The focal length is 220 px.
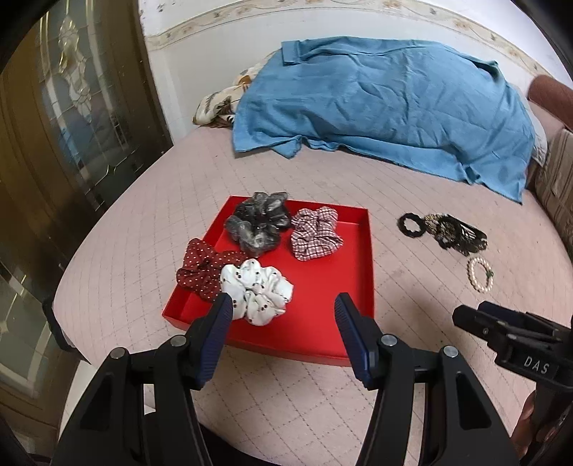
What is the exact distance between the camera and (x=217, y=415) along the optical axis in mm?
176

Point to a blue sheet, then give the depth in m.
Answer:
[387, 108], 0.447 m

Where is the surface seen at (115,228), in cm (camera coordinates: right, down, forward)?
(-40.0, -2.9, 40.7)

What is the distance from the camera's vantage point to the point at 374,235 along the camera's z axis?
0.338m

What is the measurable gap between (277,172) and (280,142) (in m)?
0.123

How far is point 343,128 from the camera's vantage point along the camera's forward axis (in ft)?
1.703

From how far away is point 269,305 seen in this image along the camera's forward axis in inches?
9.16

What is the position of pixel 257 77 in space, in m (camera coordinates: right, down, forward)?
(-0.092, -0.563, 0.603)

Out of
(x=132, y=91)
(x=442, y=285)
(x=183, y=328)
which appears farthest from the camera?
(x=132, y=91)

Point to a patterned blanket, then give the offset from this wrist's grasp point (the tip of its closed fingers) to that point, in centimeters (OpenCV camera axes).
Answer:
(218, 104), offset (-22.8, -50.9, 50.7)

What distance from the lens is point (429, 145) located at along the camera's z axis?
0.467 metres

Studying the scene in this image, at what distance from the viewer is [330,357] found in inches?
7.33

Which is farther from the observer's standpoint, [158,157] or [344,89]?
[158,157]

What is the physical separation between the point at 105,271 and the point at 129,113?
2.805 feet

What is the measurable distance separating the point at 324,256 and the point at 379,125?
1.363 ft

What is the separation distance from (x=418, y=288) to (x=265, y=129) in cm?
54.7

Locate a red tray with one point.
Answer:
(344, 272)

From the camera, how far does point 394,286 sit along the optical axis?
271mm

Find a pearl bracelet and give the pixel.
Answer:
[480,274]

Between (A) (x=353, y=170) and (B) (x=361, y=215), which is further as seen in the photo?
(A) (x=353, y=170)

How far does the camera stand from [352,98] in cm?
47.6
